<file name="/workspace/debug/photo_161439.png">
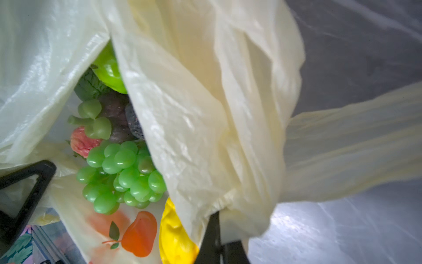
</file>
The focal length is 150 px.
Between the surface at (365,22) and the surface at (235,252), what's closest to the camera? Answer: surface at (235,252)
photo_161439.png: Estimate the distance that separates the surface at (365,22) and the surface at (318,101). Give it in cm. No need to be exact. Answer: 5
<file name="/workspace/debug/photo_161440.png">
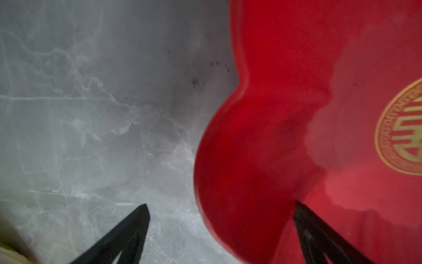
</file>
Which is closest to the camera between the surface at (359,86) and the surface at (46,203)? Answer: surface at (359,86)
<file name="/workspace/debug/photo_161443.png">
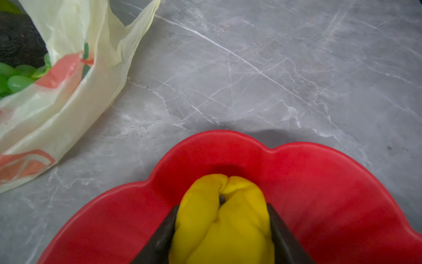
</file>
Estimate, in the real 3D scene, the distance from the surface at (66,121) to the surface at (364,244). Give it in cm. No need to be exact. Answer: 23
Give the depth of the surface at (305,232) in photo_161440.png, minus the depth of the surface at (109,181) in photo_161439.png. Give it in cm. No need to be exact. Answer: -8
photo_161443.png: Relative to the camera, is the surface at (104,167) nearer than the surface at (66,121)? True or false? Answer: false
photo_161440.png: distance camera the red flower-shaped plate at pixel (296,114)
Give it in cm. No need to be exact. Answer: 9
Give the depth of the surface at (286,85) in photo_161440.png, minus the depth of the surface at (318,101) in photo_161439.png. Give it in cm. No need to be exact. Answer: -2
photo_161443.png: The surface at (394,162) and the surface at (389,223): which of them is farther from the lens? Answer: surface at (394,162)
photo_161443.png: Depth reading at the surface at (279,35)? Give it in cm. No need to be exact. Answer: 22
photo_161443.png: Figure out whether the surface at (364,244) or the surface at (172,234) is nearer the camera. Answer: surface at (172,234)
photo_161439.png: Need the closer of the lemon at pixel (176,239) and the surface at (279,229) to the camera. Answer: lemon at pixel (176,239)
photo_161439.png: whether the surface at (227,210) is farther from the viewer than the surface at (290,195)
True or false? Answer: false
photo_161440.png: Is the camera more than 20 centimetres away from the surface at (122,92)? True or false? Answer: false
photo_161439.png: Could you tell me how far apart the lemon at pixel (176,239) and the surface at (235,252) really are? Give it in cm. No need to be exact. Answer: 7
